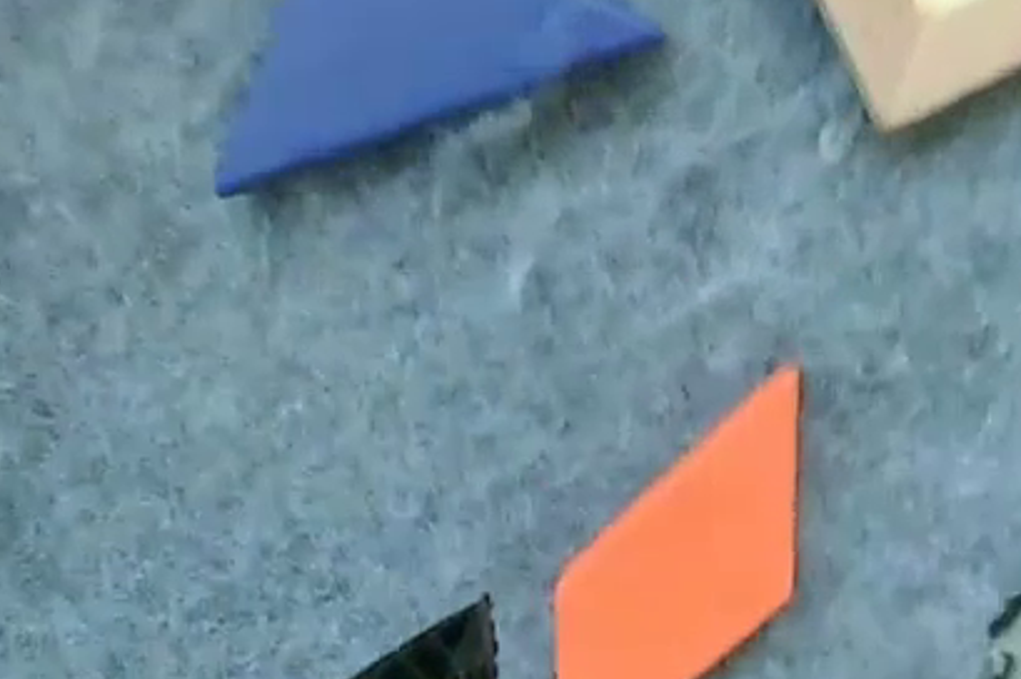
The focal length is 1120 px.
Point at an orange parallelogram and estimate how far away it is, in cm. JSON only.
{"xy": [680, 570], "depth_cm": 16.4}
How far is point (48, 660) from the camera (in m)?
0.20
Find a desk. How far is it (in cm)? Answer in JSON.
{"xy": [58, 498], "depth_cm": 18.6}
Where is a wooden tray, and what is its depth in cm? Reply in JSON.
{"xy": [962, 26], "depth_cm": 13.9}
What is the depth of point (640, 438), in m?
0.17
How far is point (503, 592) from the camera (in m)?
0.18
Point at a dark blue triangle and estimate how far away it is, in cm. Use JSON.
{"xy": [415, 41], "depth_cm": 14.8}
